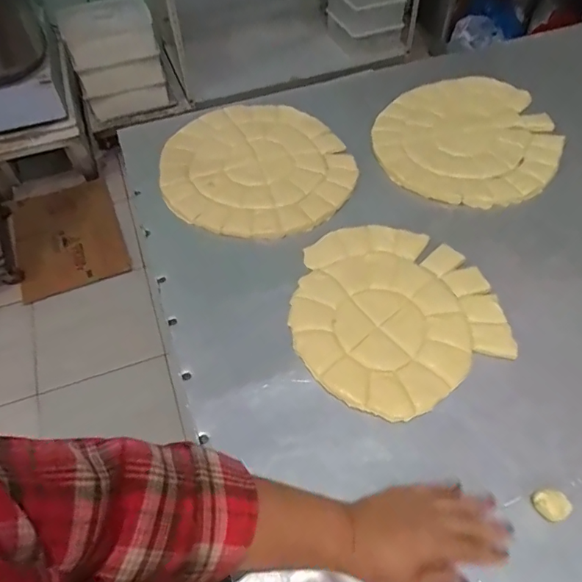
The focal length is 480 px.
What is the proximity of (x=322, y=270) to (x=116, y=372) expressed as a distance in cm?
118.1

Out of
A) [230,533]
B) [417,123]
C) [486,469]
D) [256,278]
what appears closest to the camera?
[230,533]

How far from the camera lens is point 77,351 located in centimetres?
168.3

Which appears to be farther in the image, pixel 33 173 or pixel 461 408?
pixel 33 173

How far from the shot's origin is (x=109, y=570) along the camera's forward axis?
1.033ft

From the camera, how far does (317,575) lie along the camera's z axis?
1.475 feet

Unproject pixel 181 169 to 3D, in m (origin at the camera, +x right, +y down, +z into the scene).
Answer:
(-0.181, -0.202, 0.805)

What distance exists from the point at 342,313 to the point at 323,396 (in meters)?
0.114

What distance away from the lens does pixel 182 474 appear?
358 mm

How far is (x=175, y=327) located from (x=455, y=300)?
1.192 feet

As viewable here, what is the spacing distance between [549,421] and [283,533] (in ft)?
1.066

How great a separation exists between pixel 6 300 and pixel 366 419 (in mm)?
1702

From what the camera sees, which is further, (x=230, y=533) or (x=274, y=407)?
(x=274, y=407)

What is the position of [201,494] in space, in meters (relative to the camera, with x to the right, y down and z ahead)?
(-0.065, 0.149, 0.356)

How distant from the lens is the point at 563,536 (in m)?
0.463

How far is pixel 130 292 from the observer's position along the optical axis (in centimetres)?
173.9

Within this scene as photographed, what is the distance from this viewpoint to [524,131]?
2.802 feet

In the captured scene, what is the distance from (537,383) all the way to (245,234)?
0.434 metres

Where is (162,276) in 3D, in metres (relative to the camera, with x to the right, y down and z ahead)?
(-0.181, -0.020, 0.682)

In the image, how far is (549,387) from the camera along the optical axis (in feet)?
1.823

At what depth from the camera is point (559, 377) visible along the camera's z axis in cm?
56.2

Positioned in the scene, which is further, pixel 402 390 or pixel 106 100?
pixel 106 100

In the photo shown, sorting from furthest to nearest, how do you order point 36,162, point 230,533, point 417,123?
point 36,162, point 417,123, point 230,533
